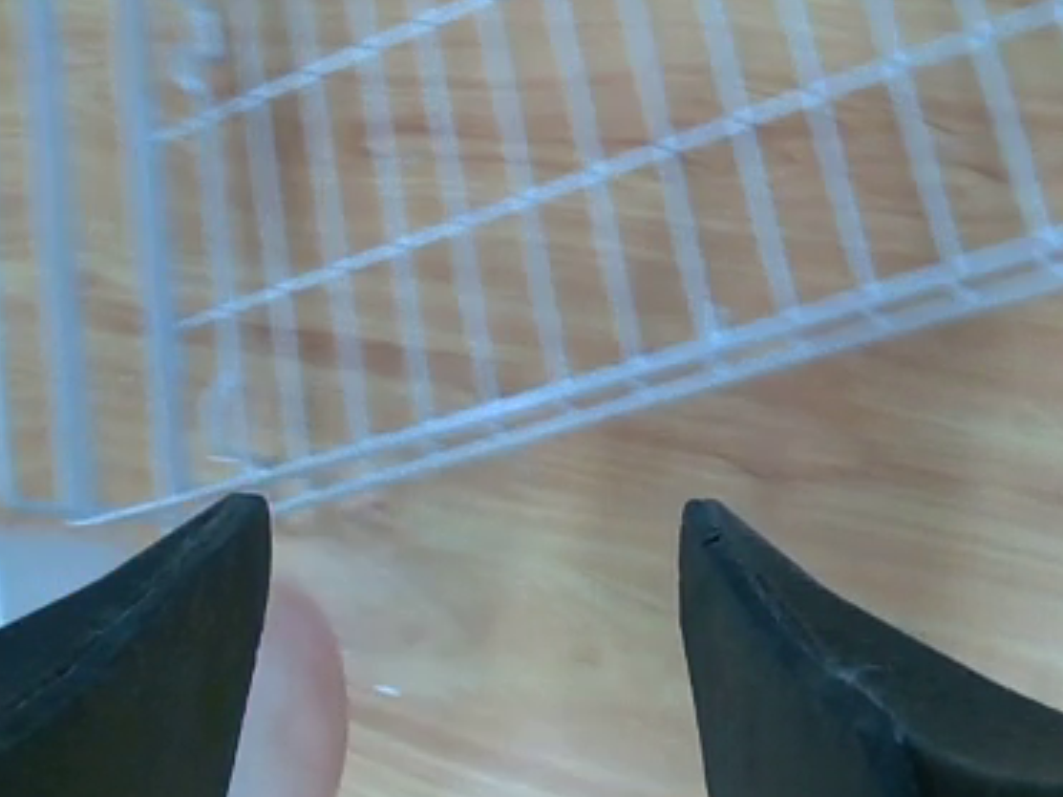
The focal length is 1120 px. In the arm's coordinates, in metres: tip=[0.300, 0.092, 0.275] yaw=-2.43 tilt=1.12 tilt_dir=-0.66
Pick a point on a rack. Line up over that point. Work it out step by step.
Rack: at (700, 130)
Going straight down, the gripper lands at: (787, 582)
Offset right in the picture ≈ -0.023 m
Offset up in the picture ≈ 0.171 m
Picture right, in the arm's axes = (cos(yaw), sin(yaw)) = (cos(-2.43), sin(-2.43)) = (-0.757, -0.653)
Picture up, in the arm's axes = (-sin(yaw), cos(yaw)) = (0.653, -0.757)
Move = offset right × picture right + offset up × picture up = -0.023 × (-0.757, -0.653) + 0.171 × (0.653, -0.757) = (0.129, -0.114) m
Goal = tip + move = (0.300, 0.092) + (0.129, -0.114) = (0.429, -0.022) m
Distance to move = √(0.129² + (-0.114)²) = 0.172 m
Lined up already (within 0.02 m)? 0.172 ≥ 0.02, so no
